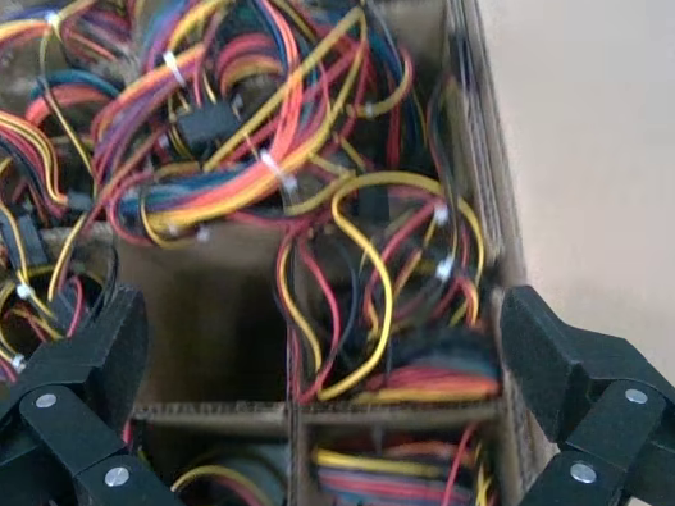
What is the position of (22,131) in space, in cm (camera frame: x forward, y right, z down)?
(28.5, -16.9, -6.5)

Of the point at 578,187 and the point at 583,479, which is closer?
the point at 583,479

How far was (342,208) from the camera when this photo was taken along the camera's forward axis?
22.2 cm

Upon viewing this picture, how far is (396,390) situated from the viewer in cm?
20.7

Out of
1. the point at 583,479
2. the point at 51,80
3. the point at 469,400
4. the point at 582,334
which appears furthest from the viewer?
the point at 51,80

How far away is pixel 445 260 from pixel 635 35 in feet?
0.43

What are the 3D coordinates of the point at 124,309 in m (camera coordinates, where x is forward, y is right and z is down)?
(0.138, -0.055, 0.014)

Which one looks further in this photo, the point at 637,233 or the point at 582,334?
the point at 637,233

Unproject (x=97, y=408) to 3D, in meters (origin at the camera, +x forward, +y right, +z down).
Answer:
(0.115, -0.052, 0.033)

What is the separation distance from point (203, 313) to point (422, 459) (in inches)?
7.00

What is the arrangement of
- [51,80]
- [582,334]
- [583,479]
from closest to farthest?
[583,479]
[582,334]
[51,80]

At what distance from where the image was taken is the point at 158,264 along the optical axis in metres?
0.28

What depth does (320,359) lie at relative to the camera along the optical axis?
21.3 cm

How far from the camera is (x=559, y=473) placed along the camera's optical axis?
0.09 metres

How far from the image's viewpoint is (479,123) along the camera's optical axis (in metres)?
0.24

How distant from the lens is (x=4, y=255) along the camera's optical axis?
262 millimetres

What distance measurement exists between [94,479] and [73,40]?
27.7 centimetres

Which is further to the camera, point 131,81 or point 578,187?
point 131,81

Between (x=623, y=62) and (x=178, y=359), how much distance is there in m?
0.26

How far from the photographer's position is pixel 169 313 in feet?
0.98

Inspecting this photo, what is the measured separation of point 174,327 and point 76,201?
0.284 ft

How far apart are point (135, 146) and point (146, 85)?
1.14 inches

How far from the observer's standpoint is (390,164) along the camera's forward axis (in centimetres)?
30.9
